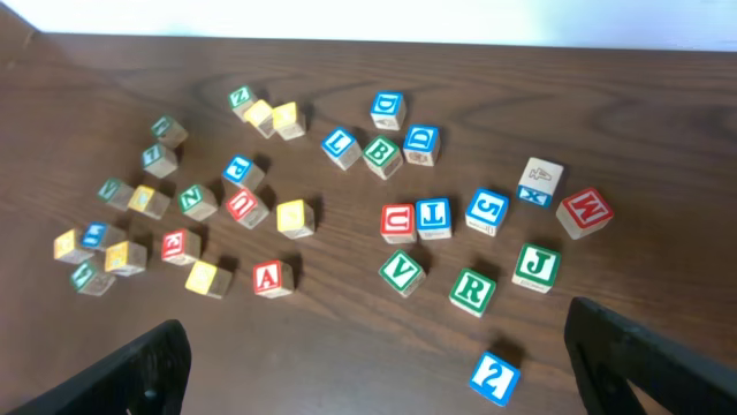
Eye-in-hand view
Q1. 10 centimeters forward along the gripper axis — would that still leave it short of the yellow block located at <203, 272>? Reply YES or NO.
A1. YES

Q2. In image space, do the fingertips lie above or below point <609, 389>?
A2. Above

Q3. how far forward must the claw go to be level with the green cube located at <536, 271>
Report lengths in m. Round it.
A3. 0.19 meters

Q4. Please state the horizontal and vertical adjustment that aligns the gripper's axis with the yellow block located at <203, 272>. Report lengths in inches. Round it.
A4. Left: 7 inches; down: 6 inches

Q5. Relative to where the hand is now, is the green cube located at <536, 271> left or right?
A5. Right

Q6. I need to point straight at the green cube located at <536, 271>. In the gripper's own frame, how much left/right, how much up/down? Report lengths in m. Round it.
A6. Right: 0.14 meters; down: 0.11 meters

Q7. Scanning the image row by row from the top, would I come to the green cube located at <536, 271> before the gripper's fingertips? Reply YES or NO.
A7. YES

